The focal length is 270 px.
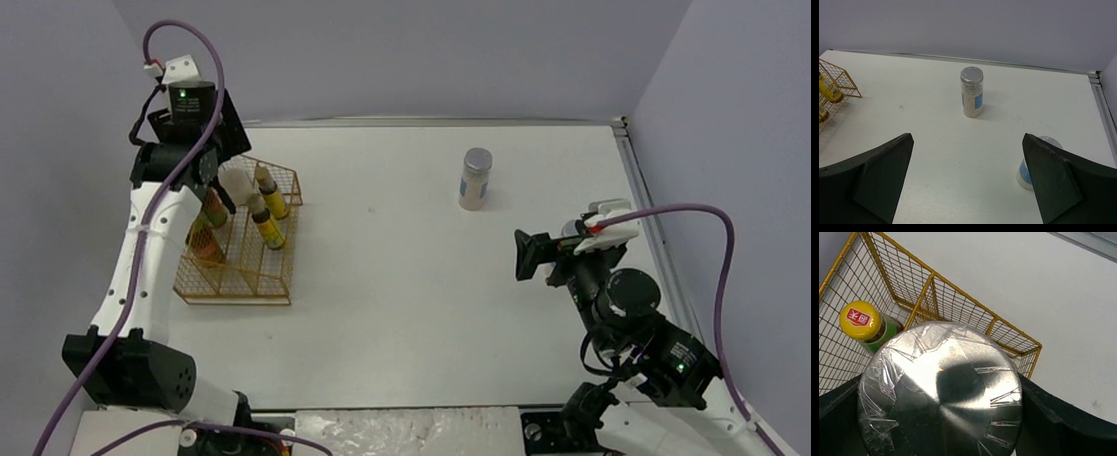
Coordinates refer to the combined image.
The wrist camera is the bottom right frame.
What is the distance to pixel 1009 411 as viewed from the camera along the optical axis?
110mm

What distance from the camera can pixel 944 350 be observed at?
0.114 metres

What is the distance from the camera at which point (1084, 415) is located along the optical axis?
0.287 feet

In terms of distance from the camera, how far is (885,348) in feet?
0.370

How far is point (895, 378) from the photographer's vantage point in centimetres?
10.9

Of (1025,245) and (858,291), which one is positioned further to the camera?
(1025,245)

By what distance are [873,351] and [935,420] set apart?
0.629ft

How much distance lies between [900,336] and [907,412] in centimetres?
3.2

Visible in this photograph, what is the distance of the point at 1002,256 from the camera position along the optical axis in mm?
497

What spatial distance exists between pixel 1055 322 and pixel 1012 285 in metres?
0.100

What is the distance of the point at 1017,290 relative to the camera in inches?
19.20

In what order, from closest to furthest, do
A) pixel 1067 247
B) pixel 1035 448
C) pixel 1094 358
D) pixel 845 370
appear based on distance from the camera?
1. pixel 1035 448
2. pixel 845 370
3. pixel 1094 358
4. pixel 1067 247

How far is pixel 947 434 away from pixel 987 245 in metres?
0.449

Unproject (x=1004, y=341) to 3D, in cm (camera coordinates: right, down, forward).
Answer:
(5.9, -0.4, 44.6)

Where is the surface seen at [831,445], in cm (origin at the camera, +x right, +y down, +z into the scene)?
(-4.6, 3.4, 8.9)

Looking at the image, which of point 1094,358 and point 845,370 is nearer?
point 845,370

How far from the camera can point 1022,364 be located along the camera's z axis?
1.474ft

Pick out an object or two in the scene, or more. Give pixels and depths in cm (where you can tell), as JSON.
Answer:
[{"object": "gold wire rack", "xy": [936, 292]}, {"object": "plastic-wrapped silver lid", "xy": [940, 407], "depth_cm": 10.7}, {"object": "yellow-capped sauce bottle", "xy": [862, 321], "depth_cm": 22.2}]
